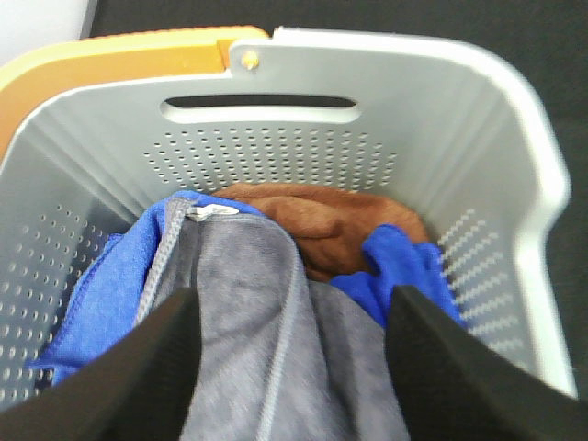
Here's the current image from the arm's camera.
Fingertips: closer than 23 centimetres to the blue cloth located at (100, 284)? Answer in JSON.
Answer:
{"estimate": true}
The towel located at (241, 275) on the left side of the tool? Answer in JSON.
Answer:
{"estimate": true}
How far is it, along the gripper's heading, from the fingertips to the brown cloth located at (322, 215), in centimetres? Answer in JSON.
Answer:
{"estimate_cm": 17.8}
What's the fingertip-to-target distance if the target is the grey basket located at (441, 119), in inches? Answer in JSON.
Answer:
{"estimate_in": 6.0}
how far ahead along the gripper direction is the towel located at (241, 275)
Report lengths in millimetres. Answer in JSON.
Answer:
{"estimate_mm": 137}
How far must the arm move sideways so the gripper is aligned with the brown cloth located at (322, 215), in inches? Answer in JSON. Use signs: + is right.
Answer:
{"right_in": 0.9}
